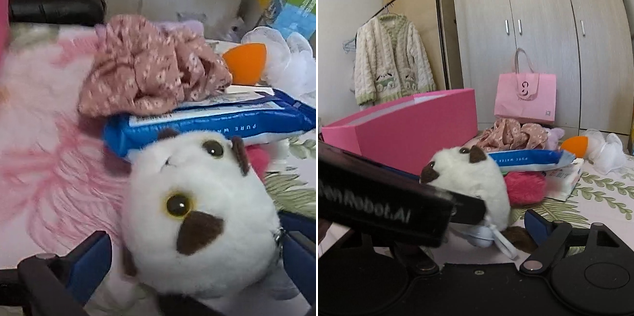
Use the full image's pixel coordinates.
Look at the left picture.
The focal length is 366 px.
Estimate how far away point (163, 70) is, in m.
0.207
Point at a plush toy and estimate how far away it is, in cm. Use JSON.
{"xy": [197, 213], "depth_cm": 12.6}
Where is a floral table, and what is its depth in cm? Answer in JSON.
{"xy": [34, 164], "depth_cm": 21.5}
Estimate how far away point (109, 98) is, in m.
0.212
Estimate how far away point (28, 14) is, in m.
0.708
